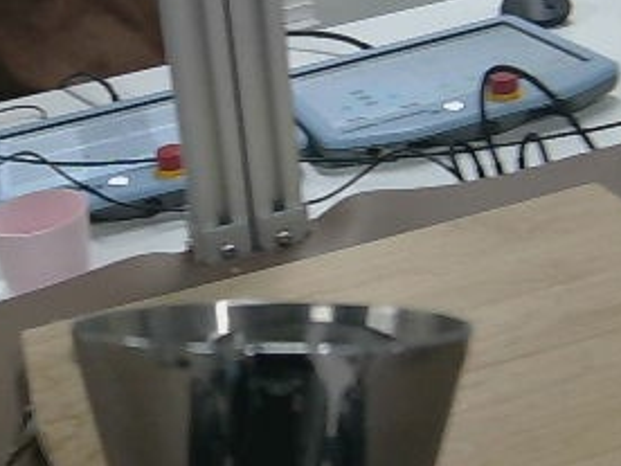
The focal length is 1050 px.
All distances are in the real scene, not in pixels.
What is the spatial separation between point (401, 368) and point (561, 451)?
1.073ft

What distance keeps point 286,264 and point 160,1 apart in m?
0.155

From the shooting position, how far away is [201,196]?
0.579 m

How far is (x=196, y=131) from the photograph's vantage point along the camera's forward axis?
0.563m

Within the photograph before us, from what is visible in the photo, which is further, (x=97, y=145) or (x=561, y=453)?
(x=97, y=145)

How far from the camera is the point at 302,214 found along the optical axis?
60.1cm

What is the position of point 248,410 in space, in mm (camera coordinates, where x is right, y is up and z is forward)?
(-6, -18, 105)

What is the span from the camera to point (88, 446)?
0.442 metres

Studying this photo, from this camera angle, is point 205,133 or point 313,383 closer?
point 313,383

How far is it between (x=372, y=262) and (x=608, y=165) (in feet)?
0.641

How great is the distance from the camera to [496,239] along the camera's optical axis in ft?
1.863

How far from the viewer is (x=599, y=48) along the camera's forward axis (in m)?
1.154

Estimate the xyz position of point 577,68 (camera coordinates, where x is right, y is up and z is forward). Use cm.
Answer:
(25.2, 15.7, 102.5)

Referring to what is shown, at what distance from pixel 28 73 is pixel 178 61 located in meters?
1.044

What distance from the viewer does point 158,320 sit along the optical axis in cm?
14.3

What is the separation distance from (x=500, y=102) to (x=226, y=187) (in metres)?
0.451

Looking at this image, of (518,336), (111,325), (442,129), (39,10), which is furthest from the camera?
(39,10)

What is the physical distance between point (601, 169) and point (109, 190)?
41.5 centimetres

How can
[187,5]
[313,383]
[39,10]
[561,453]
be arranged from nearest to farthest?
[313,383], [561,453], [187,5], [39,10]

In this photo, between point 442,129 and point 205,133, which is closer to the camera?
point 205,133

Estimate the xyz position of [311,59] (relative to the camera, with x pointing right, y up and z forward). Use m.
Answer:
(0.002, 0.200, 1.205)

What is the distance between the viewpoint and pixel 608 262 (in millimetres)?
537

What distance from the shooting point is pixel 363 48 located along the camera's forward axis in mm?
1201
